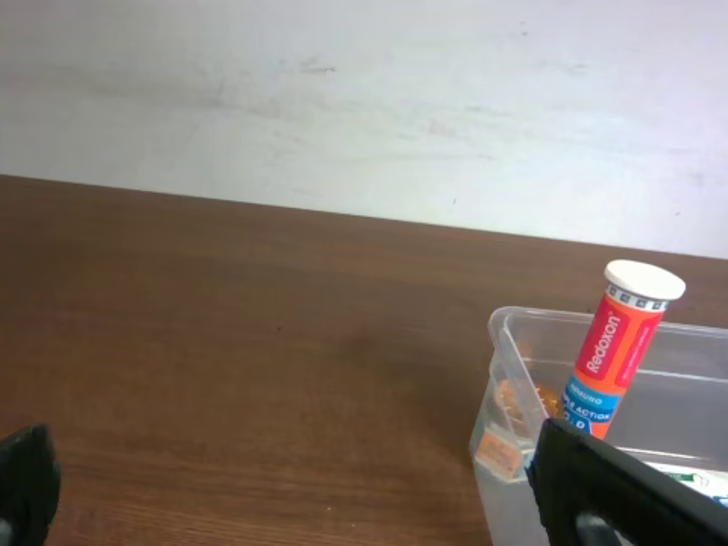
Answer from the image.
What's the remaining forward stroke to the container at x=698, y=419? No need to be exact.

17 centimetres.

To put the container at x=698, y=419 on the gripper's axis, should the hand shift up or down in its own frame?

Down.

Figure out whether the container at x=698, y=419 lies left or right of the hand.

Right.

